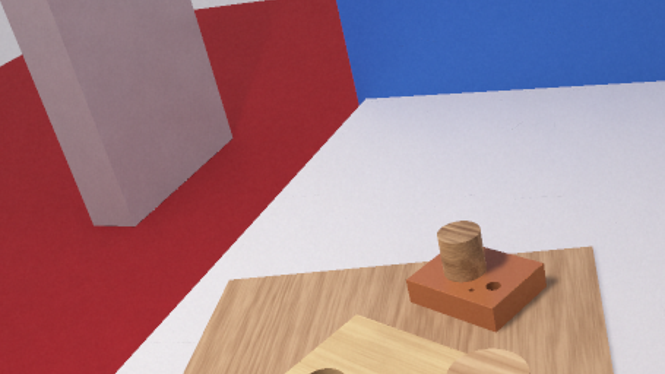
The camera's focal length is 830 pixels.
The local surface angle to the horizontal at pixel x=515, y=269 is 0°.
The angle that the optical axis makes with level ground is 25°.
